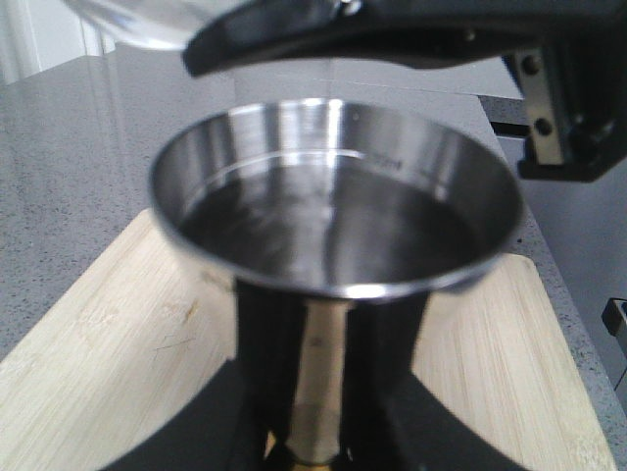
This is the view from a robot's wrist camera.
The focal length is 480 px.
Is it the case that the point at <3, 260> lies farther from the camera than the point at <443, 251>?
Answer: yes
whats closer to the camera the point at <25, 380> or the point at <527, 87>
Answer: point at <527, 87>
Depth check: is the point at <302, 265> in front of the point at <29, 392> from the camera's point of view?
Answer: yes
Work out how far the point at <119, 396> is from the camera's viewpoint. Give it in inches.
Answer: 8.7
Determine the distance from the point at <119, 396> to the point at <3, 260>. Give it in inches.
Answer: 6.6
